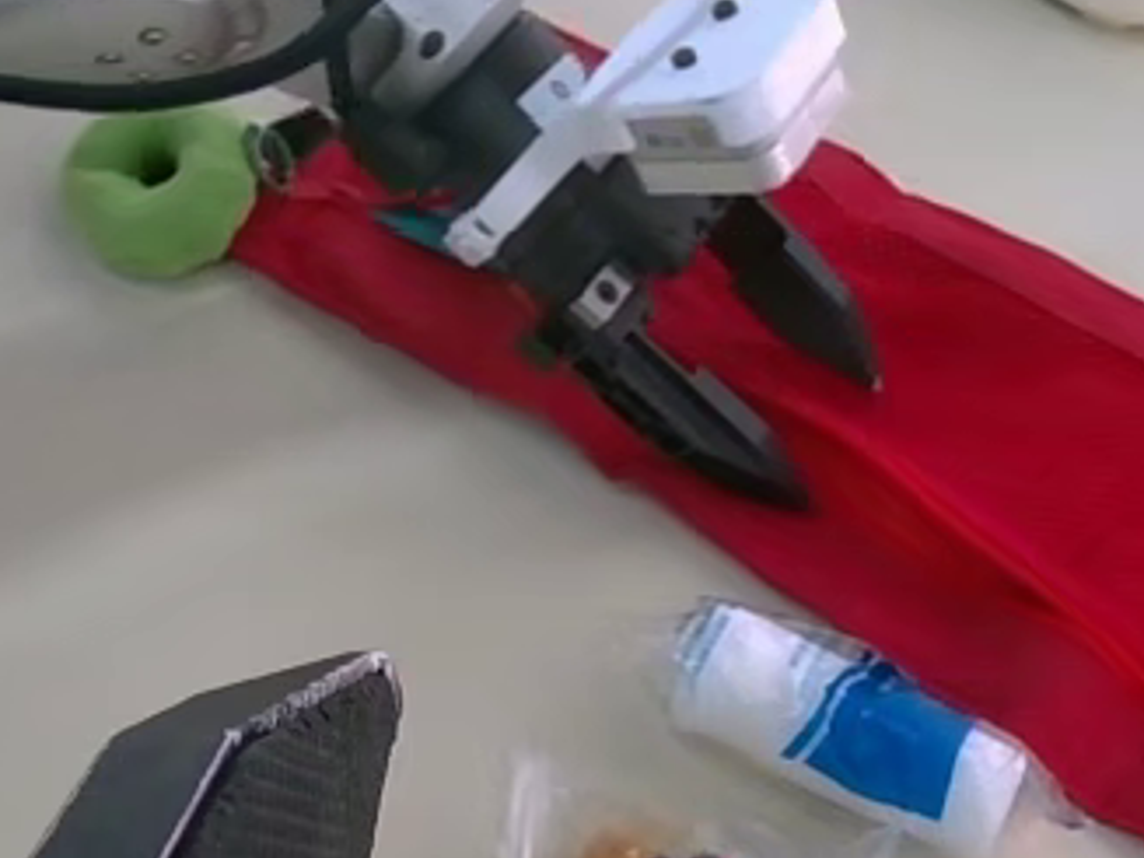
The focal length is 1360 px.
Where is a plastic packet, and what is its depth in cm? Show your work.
Pixel: (792, 695)
Edge pixels: (672, 642), (1043, 815)
Span in pixels = sqrt((1043 - 672)^2 + (815 - 642)^2) = 409 px
Actual span: about 9.9 cm
Distance from the camera = focal length * actual span / span in pixels = 1360 * 9.9 / 409 = 32.9 cm
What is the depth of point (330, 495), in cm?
35.9
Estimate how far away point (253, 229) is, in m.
0.411
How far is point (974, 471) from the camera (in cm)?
39.3
